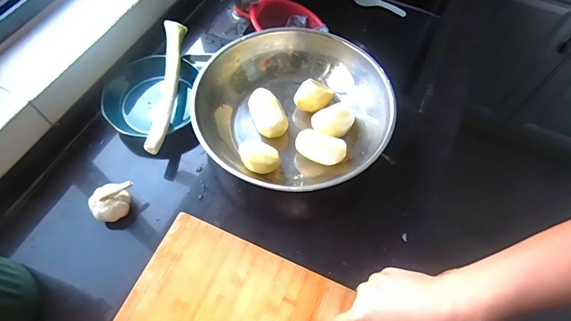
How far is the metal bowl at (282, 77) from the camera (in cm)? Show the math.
Opposite edges: (190, 109), (396, 109)
Actual span ≈ 33.6 cm
Span in pixels = 396 - 190 = 206 px
Focal length ≈ 350 px
Depth = focal length · actual span / span in pixels = 350 · 33.6 / 206 = 57.1 cm
